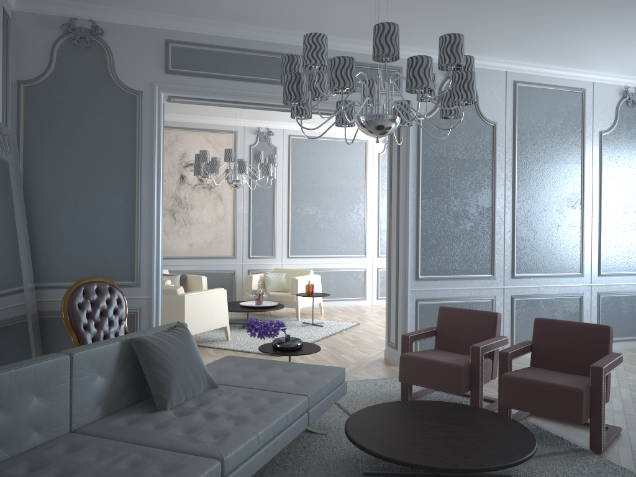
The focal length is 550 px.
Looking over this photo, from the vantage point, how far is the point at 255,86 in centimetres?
434

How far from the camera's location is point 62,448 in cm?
201

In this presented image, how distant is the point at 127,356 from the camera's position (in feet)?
8.18

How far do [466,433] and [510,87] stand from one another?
3.59 meters

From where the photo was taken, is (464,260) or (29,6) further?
(464,260)

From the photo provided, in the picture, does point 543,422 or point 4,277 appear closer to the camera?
point 4,277

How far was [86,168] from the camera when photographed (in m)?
3.94

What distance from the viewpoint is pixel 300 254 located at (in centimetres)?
827

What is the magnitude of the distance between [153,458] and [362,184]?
694 cm

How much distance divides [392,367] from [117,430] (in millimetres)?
2926

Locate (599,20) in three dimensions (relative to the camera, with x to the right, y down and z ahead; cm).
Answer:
(208, -154, 407)

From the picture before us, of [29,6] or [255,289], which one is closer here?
[29,6]

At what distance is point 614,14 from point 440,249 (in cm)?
222

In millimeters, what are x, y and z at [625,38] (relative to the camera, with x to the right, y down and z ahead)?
(2481, -1535, 4449)

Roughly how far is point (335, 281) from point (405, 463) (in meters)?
6.22

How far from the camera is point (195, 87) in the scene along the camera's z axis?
4177 millimetres

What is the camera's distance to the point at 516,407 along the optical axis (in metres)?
3.08

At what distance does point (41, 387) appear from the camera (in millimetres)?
2063

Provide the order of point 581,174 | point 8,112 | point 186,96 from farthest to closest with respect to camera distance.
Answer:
point 581,174 > point 186,96 > point 8,112

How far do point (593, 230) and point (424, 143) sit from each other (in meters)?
2.04

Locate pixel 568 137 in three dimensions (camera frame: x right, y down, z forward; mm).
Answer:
(2427, -884, 5333)

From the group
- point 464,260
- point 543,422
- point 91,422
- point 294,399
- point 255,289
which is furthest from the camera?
point 255,289

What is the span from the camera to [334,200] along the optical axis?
27.7 ft
